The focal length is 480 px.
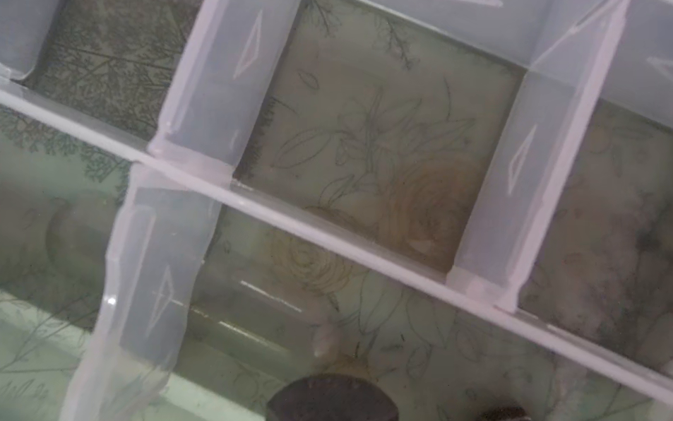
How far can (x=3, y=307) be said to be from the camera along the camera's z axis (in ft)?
0.506

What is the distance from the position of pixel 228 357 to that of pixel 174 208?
0.193ft

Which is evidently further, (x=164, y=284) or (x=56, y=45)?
(x=56, y=45)

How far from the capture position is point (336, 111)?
0.149 metres

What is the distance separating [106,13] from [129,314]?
10.1cm

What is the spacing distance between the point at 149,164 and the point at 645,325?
0.143 metres

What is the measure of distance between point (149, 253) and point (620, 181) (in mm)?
132

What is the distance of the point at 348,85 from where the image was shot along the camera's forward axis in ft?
0.488

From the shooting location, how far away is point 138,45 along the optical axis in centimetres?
15.3

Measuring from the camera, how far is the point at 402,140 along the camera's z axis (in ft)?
0.483

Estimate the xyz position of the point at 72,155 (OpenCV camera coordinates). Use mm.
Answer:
(-86, -17, 153)

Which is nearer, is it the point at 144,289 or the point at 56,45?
the point at 144,289

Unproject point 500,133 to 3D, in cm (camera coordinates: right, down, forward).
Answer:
(4.9, -2.2, 14.5)

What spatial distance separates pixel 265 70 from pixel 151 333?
0.240ft

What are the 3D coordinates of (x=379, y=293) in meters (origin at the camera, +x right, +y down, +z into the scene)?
(0.013, 0.023, 0.146)

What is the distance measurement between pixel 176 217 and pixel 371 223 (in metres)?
0.060

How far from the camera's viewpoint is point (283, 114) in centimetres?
15.0

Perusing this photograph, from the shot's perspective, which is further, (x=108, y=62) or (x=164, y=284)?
(x=108, y=62)

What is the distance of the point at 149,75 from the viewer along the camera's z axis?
0.152 meters

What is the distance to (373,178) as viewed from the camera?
0.484 ft

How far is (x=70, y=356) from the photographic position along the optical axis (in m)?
0.153
